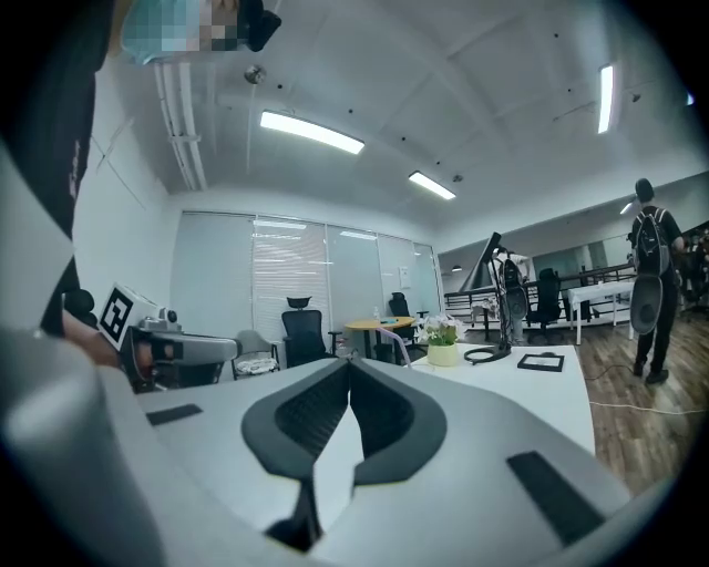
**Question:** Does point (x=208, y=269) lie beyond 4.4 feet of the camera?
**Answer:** Yes.

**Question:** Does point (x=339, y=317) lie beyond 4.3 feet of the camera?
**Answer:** Yes.

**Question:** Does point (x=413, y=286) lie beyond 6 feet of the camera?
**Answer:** Yes.

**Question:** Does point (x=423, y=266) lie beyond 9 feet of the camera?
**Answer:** Yes.

